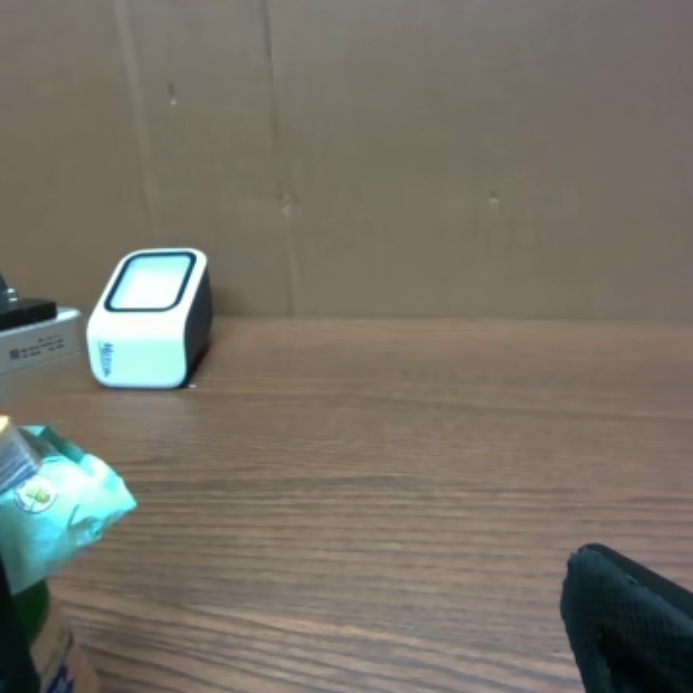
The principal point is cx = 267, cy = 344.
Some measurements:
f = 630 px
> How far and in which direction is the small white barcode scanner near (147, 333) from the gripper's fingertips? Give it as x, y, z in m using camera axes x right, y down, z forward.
-0.099, -0.043, 0.421
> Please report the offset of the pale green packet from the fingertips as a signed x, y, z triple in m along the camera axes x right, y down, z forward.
-0.064, 0.016, 0.094
